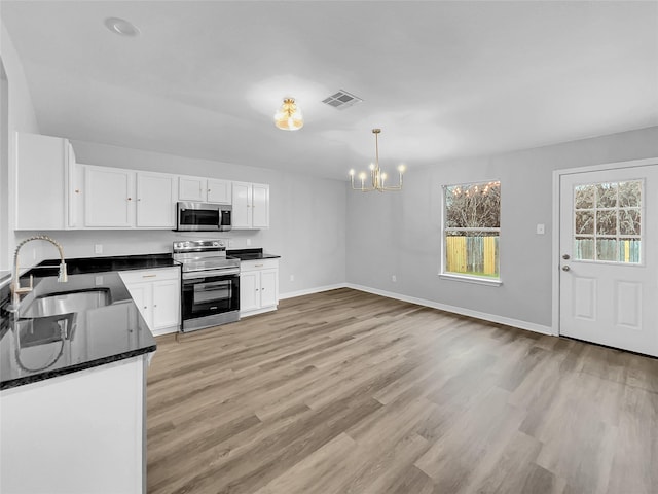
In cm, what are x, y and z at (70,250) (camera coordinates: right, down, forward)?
(-329, 5, 383)

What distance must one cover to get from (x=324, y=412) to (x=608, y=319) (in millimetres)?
3581

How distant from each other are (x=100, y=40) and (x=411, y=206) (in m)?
4.74

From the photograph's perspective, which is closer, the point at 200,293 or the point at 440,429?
the point at 440,429

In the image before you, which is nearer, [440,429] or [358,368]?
[440,429]

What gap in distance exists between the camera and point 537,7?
1.60 metres

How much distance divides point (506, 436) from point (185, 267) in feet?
12.4

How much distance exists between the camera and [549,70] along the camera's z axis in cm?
219

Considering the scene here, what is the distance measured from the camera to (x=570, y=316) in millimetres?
3816

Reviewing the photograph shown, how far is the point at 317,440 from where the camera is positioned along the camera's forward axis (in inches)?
78.2

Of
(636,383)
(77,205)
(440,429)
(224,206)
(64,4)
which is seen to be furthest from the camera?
(224,206)

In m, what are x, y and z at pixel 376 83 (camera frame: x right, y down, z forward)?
(0.38, -1.30, 2.40)

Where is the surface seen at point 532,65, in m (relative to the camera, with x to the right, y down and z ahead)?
(1.43, -1.28, 2.12)

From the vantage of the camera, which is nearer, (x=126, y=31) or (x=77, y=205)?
(x=126, y=31)

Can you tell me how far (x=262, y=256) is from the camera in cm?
492

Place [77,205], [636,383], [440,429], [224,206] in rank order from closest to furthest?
[440,429] < [636,383] < [77,205] < [224,206]

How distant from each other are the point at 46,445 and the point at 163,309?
310 centimetres

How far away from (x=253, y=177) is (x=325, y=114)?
2767mm

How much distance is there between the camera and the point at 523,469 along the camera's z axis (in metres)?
1.76

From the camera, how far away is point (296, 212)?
20.0 feet

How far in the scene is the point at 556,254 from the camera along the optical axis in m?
3.91

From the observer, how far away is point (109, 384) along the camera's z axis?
1106mm

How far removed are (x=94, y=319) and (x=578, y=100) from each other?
12.7 feet
